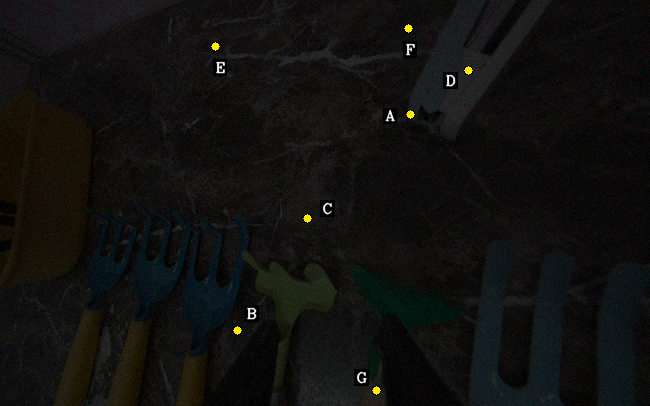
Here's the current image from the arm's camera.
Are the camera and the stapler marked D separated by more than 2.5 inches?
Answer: Yes
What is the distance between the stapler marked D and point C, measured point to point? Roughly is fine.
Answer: About 6 inches apart.
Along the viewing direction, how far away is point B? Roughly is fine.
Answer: Close to 8 inches.
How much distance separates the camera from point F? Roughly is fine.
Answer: 7 inches.
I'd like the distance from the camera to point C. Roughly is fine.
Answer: Looks like 8 inches.
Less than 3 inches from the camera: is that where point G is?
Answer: No
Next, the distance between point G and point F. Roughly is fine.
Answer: I'd say 10 inches.
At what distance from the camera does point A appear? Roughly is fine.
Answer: Maybe 6 inches.
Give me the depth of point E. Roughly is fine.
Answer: 11 inches.
